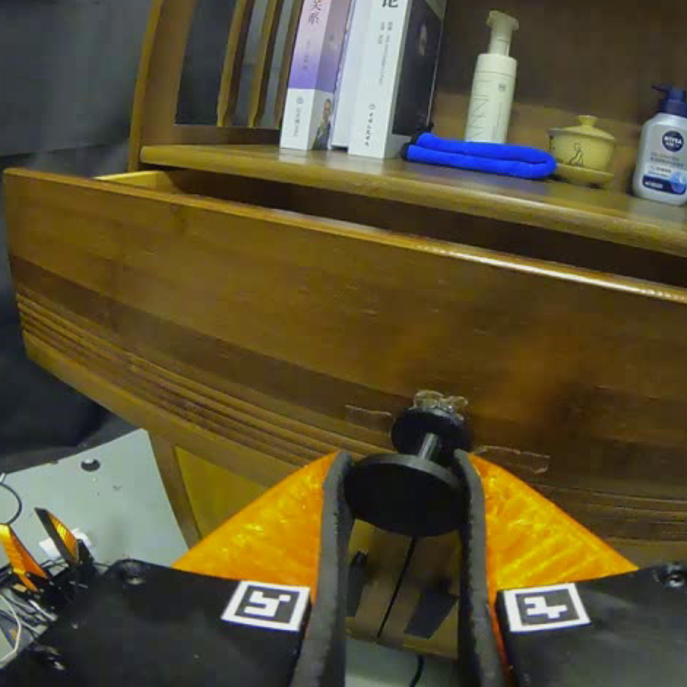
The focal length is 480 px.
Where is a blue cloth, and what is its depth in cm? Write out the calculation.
Position in the image: (516, 161)
Endpoints: (407, 145), (555, 166)
Size in pixels = √((555 - 407)² + (166 - 145)²) = 149 px
Physical size ≈ 13.3 cm
Depth = focal length · physical size / size in pixels = 480 · 13.3 / 149 = 42.8 cm
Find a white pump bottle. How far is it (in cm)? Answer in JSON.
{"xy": [491, 98], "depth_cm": 44.3}
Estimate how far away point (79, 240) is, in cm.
18.2
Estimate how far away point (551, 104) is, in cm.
52.5
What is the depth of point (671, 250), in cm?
21.5
